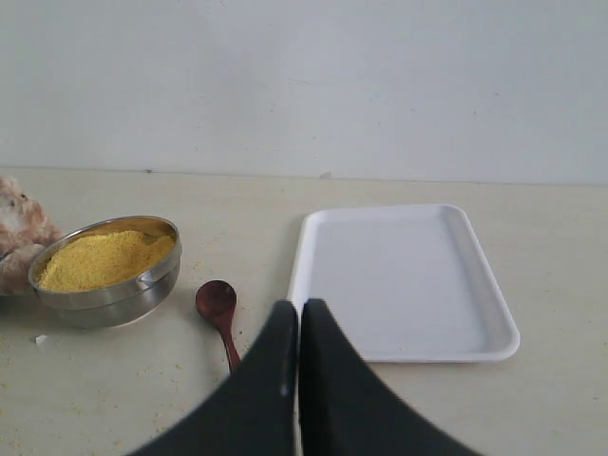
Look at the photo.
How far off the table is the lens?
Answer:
29.1 centimetres.
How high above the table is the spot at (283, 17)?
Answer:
23.5 centimetres.
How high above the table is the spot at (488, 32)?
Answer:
20.0 centimetres.
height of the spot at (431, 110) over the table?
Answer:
10.6 centimetres.
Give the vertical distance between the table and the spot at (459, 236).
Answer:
0.0 centimetres.
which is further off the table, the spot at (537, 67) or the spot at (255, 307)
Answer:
The spot at (537, 67).
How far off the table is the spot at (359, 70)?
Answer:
16.3 centimetres.
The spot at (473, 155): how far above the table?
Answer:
4.1 centimetres.
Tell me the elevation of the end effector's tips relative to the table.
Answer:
20.8 centimetres.
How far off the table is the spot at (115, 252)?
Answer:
4.2 centimetres.
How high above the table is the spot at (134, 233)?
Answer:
4.9 centimetres.
